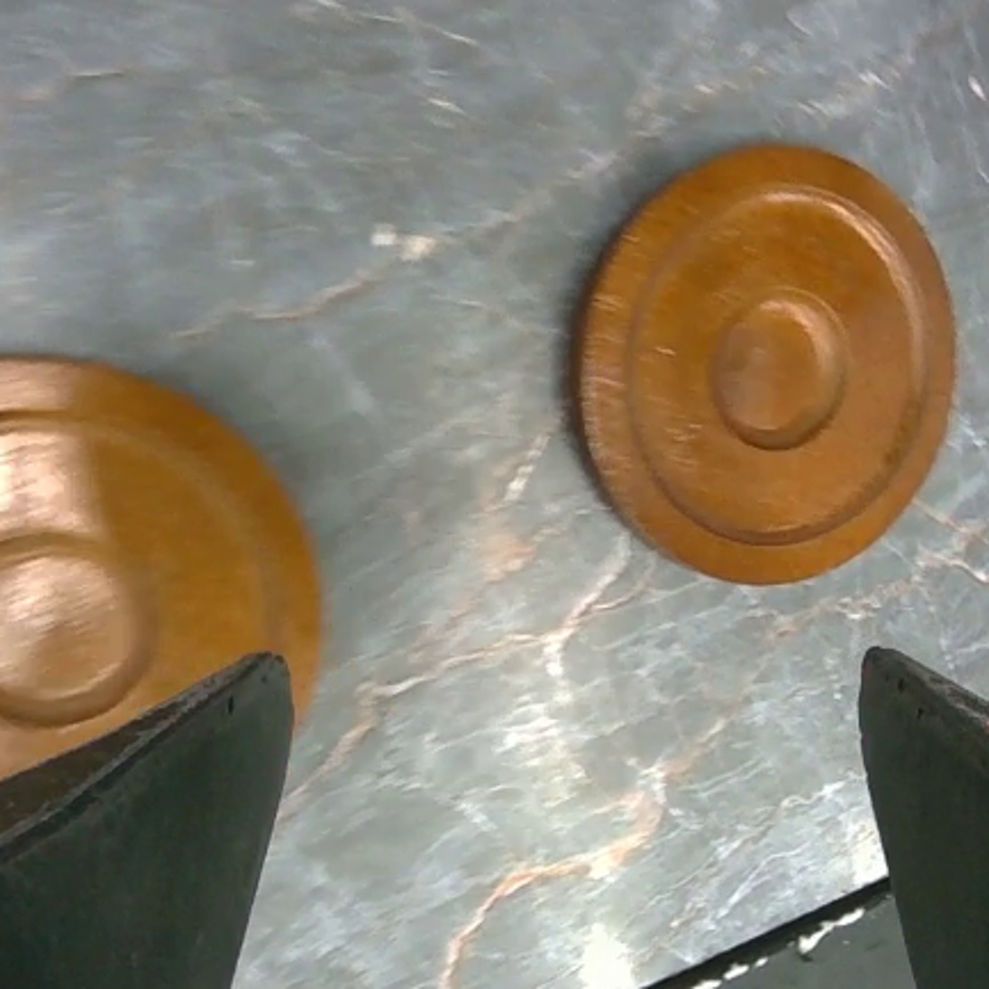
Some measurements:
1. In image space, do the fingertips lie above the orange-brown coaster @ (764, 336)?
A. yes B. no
B
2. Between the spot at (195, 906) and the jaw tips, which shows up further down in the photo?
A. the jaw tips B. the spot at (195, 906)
B
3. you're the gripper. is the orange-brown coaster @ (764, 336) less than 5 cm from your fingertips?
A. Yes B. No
B
